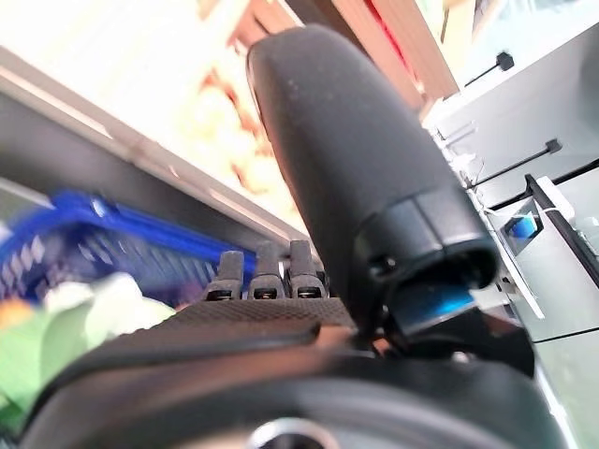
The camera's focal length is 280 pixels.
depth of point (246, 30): 0.538 m.
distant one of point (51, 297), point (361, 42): Point (361, 42).
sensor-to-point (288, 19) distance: 0.517 m.
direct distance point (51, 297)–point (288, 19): 0.645 m.
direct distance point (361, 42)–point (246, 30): 0.223 m.
